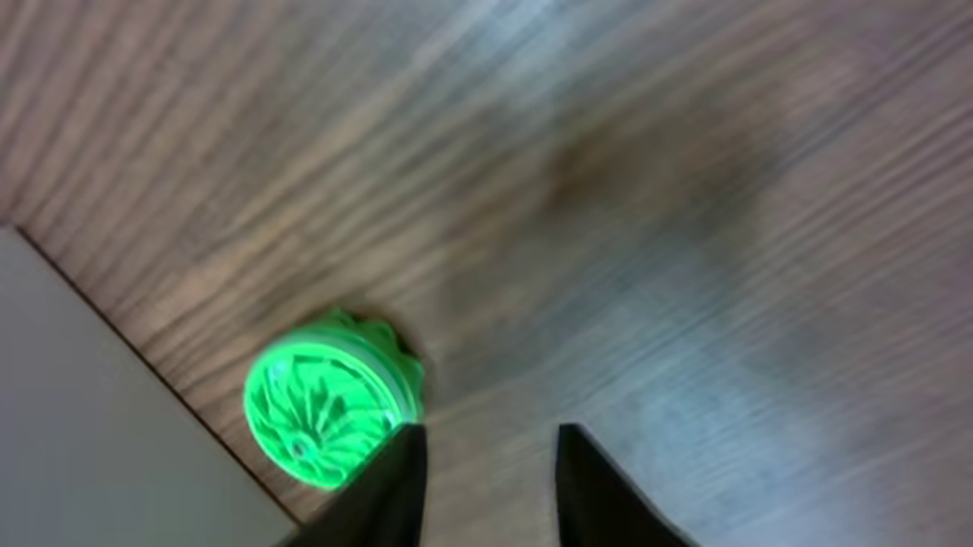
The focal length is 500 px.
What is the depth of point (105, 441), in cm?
15.7
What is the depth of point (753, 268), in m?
0.134
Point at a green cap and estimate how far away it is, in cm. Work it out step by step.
Pixel: (332, 392)
Edge pixels: (265, 450), (397, 337)
Apparent span = √((397 - 265)² + (450 - 337)²) = 174 px
Actual span ≈ 5.2 cm
Distance from the camera = focal length × actual span / apparent span = 500 × 5.2 / 174 = 14.9 cm
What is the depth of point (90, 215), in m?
0.162
